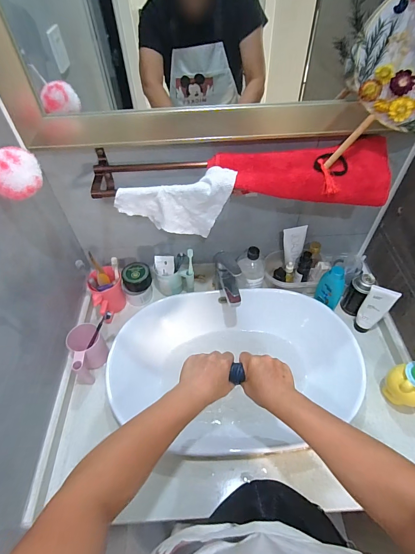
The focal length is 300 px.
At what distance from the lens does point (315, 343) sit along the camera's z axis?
77.6cm

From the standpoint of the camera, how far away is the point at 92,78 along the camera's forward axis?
1040 millimetres

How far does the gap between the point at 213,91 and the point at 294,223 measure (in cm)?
64.8

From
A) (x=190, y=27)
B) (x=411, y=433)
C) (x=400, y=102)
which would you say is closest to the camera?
(x=400, y=102)

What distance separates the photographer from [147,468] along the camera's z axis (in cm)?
37.1

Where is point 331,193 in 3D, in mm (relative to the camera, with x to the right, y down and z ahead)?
(232, -156, 569)

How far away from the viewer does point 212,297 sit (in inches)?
33.02

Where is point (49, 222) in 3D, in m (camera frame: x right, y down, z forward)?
(-0.352, -0.122, 0.678)

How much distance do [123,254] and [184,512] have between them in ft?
2.02

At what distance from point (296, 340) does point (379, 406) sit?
23.0cm

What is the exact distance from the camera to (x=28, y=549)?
24.7cm

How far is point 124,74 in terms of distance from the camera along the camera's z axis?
5.851 ft

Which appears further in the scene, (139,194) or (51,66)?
(51,66)

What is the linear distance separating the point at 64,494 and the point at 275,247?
2.342ft

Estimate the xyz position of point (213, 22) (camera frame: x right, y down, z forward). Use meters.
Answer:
(0.019, -0.861, 1.031)

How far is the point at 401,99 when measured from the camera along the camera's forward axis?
1.650ft

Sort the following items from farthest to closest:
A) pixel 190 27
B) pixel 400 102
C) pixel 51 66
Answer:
pixel 190 27, pixel 51 66, pixel 400 102

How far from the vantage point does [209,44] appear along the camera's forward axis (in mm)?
1062

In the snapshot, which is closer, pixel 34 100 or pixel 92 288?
pixel 34 100

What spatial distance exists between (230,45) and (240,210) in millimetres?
698

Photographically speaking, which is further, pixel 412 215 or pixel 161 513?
pixel 412 215

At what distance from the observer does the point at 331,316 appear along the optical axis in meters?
0.76

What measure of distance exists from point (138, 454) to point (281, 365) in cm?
27.0
